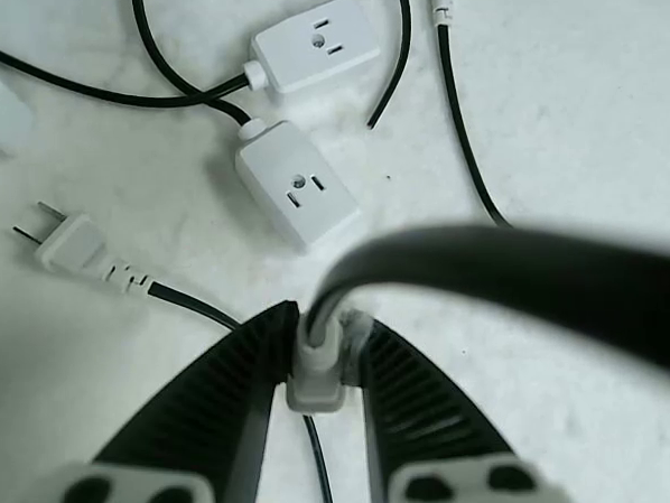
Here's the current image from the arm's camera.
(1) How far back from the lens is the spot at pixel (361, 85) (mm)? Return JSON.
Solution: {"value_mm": 230}
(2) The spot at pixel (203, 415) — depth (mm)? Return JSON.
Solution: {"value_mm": 95}
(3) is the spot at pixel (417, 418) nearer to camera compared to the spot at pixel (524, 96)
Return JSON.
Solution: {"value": true}
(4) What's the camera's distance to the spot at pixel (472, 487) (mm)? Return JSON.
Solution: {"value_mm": 76}
